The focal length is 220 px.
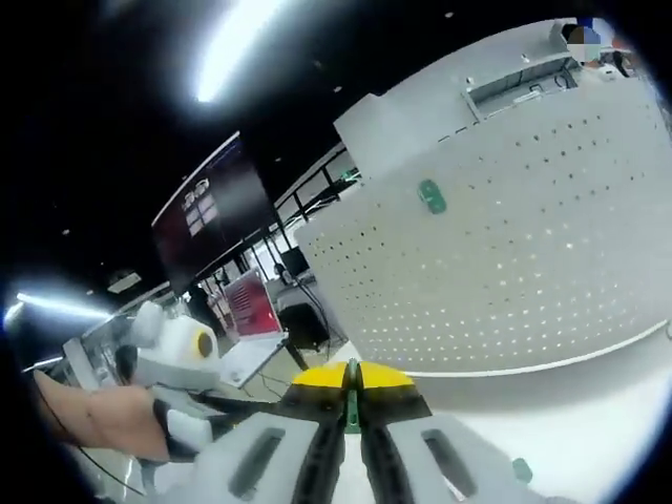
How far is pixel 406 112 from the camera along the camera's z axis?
90.46 inches

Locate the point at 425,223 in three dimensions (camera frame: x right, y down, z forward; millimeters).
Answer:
(100, -46, 278)

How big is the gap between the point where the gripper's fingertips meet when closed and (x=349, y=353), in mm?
550

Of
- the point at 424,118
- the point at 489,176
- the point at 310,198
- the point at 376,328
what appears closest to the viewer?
the point at 489,176

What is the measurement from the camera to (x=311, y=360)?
2229 millimetres

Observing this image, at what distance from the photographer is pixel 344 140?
9.238 ft

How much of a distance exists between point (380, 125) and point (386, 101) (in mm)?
366

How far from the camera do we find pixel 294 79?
1760 mm

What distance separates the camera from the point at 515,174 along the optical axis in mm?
184

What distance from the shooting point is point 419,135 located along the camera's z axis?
234.6 cm

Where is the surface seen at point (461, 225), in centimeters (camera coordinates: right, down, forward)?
(13.8, -4.1, 24.9)

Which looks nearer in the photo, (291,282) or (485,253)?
(485,253)

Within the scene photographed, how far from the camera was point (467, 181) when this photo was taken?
222 millimetres

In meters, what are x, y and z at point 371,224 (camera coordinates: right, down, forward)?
(0.032, -0.051, 0.330)

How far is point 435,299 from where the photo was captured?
0.313 m

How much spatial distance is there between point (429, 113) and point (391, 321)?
9.004 ft

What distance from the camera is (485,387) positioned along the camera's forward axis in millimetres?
273

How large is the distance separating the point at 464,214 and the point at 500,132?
4.41 inches

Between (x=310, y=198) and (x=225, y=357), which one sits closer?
(x=225, y=357)

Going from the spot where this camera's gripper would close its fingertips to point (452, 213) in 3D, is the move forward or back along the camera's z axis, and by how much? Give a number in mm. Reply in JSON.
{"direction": "forward", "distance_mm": 123}

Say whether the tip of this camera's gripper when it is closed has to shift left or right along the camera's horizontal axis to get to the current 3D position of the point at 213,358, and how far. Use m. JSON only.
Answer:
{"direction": "left", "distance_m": 0.135}

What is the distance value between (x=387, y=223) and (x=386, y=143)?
106.25 inches

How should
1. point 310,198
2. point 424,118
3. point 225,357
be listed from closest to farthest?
point 225,357 < point 424,118 < point 310,198

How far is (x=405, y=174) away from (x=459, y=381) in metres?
0.361

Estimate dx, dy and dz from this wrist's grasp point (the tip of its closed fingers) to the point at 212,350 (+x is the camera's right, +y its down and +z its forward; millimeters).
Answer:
(-136, 28, 33)

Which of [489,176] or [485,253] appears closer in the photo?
[489,176]

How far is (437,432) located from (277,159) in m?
3.857
